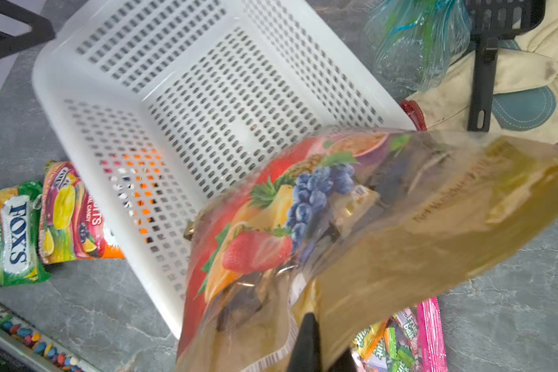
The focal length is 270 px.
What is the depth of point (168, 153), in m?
0.340
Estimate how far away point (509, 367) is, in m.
0.284
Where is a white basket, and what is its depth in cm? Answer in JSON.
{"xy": [192, 72], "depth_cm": 36.8}
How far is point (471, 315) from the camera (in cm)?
29.5
